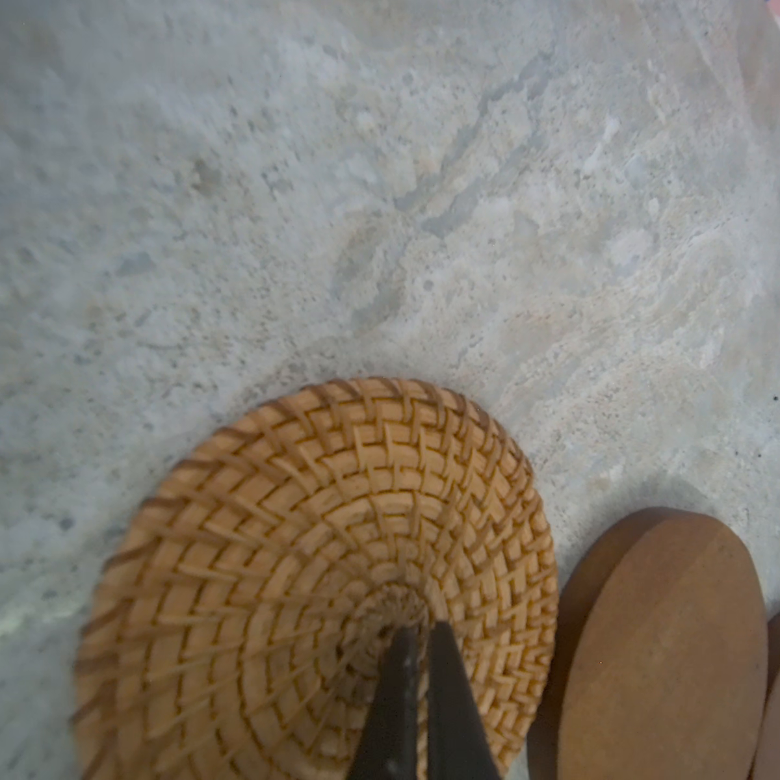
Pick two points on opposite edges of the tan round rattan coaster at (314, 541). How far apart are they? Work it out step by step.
Physical span: about 9.8 cm
Edge pixels: (102, 578), (556, 578)
Span in pixels = 556 - 102 = 454 px
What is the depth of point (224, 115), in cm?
8.2
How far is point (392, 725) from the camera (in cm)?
6.7
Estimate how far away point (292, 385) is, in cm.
8.8
